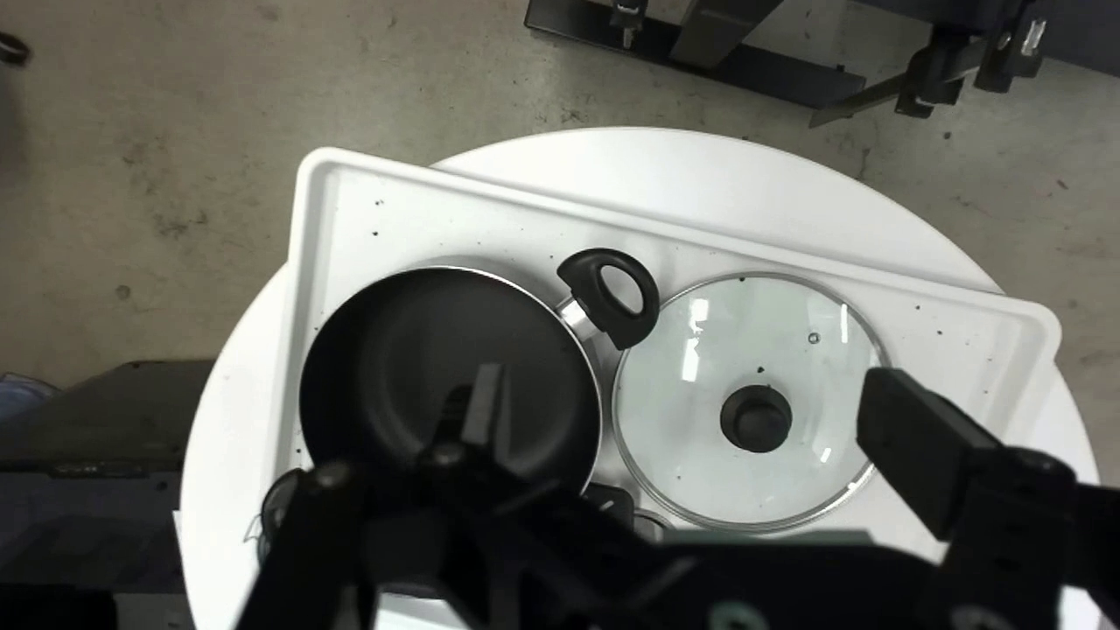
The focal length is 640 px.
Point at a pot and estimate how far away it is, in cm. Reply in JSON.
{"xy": [444, 318], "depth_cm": 60.9}
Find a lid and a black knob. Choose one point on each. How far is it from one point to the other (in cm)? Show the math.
Lid: pixel (740, 377), depth ≈ 58.8 cm
Black knob: pixel (756, 416), depth ≈ 55.2 cm
Gap across the image ≈ 3.1 cm
Depth gap = 58.8 − 55.2 = 3.6 cm
Distance = √(gap across the image² + depth gap²) = √(3.1² + 3.6²) = 4.8 cm
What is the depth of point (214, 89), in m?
1.417
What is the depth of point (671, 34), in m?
1.181
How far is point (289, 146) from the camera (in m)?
1.424
